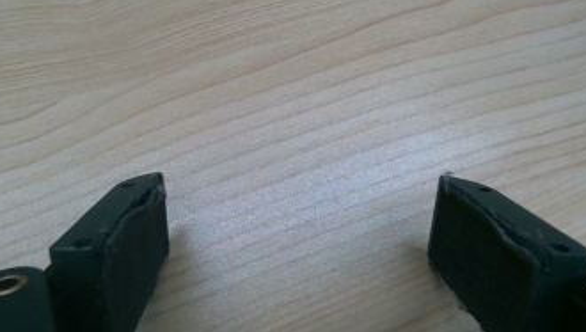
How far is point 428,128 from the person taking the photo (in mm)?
137

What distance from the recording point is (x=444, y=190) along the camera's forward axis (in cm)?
8.6

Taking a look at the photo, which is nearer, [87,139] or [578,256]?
[578,256]

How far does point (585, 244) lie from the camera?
0.123 meters

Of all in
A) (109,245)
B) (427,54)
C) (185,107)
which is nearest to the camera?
(109,245)

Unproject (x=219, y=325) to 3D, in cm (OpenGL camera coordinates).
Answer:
(-2.0, -4.2, -10.0)

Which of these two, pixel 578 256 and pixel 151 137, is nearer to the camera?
pixel 578 256

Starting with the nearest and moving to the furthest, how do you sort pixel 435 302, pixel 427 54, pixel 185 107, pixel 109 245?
pixel 109 245 → pixel 435 302 → pixel 185 107 → pixel 427 54

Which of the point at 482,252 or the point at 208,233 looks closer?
the point at 482,252

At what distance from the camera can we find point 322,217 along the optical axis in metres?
0.118

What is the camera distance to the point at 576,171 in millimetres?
134

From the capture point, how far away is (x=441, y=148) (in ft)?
0.438

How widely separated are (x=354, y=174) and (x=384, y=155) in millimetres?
13

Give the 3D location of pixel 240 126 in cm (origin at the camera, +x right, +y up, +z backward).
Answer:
(-1.8, 1.3, -12.9)

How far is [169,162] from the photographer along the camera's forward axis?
0.120 m

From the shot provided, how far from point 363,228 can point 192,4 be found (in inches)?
4.33

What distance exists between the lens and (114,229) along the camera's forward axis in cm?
6.5

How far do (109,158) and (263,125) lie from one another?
51 mm

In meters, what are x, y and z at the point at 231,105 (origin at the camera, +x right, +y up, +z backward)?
(-0.021, 0.021, -0.133)

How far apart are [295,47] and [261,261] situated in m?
0.083

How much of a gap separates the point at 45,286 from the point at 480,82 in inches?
5.97

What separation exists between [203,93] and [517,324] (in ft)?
0.359

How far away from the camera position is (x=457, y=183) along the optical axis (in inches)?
3.39
